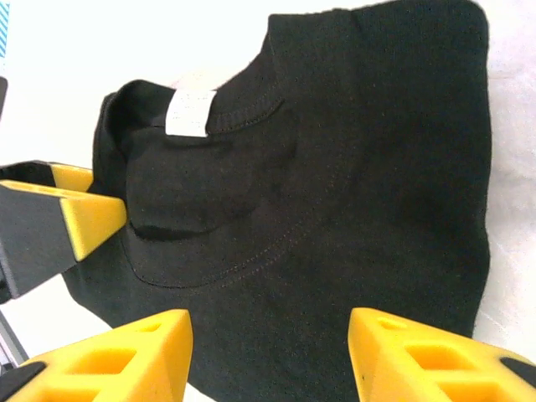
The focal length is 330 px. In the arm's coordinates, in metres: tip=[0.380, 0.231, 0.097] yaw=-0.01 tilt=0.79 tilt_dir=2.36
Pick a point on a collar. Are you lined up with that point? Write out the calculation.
Collar: pixel (247, 115)
Spot straight below the gripper: (349, 290)
Error right in the picture ≈ -0.047 m
Error up in the picture ≈ 0.082 m
Picture right, in the arm's axes = (cos(yaw), sin(yaw)) = (cos(-0.01), sin(-0.01)) = (1.000, -0.010)
Picture up, in the arm's axes = (-sin(yaw), cos(yaw)) = (0.010, 1.000)
Move = error right × picture right + error up × picture up = -0.047 × (1.000, -0.010) + 0.082 × (0.010, 1.000) = (-0.046, 0.082) m
New position = tip + move = (0.380, 0.231) + (-0.046, 0.082) = (0.334, 0.313) m
Length of the move = √((-0.046)² + 0.082²) = 0.094 m
Lined up (within 0.02 m)? 0.094 ≥ 0.02, so no
